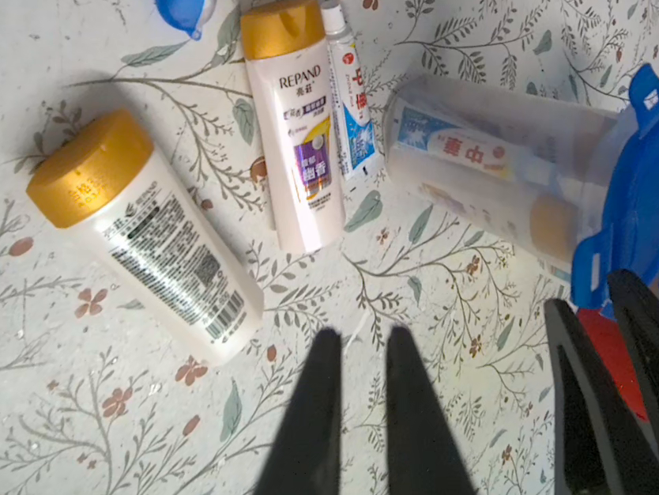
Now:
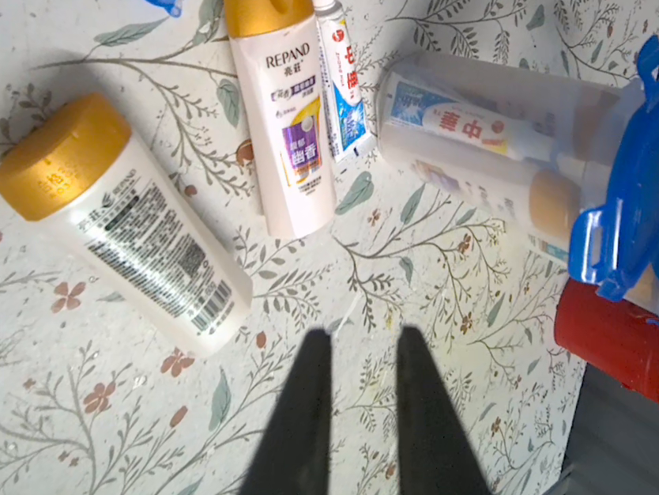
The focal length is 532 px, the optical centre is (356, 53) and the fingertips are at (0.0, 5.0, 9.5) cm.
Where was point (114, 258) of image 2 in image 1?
[135, 265]
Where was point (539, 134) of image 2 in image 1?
[539, 159]
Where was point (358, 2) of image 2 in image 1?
[367, 27]
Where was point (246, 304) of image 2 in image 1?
[258, 317]
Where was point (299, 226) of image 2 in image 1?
[309, 241]
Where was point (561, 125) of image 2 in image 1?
[562, 150]
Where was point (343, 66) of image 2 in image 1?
[352, 88]
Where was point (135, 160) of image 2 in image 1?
[156, 173]
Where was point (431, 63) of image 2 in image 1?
[437, 88]
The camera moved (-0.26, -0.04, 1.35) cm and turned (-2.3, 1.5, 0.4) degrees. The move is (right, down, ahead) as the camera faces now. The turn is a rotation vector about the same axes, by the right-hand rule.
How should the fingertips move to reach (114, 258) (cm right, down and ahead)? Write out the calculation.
Same point in image 1: (135, 265)
Lens distortion: small
Without the rotation = (135, 265) rotated by (2.3, -1.5, -0.4) degrees = (123, 244)
Disparity in y = 244 - 258 = -14 px
Pixels from centre = 244 - 53 = 191 px
Depth = (focal length * move down - pixels from centre * move ahead) / disparity = (532 * (-0.04) - 191 * 1.35) / (-14) = (-21.28 - 257.85) / (-14) = -279.13 / (-14) = 19.9 cm
Right of the camera ~ -9.1 cm
Down from the camera ~ 7.2 cm
Offset = (right, down, depth) - fingertips = (-9.1, 7.2, 19.9) - (0.0, 5.0, 9.5) = (-9.1, 2.2, 10.4) cm
Between the fingers? no
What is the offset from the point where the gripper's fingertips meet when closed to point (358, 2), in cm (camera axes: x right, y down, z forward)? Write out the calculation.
Same point in image 1: (367, 27)
Lens distortion: small
Without the rotation = (367, 27) rotated by (2.3, -1.5, -0.4) degrees = (353, 6)
Disparity in x = 353 - 358 = -5 px, too small to triangulate
Depth by eye ~ 29.2 cm
Right of the camera ~ 0.1 cm
Down from the camera ~ -2.6 cm
Offset = (right, down, depth) - fingertips = (0.1, -2.6, 29.2) - (0.0, 5.0, 9.5) = (0.1, -7.6, 19.7) cm
Between the fingers? no
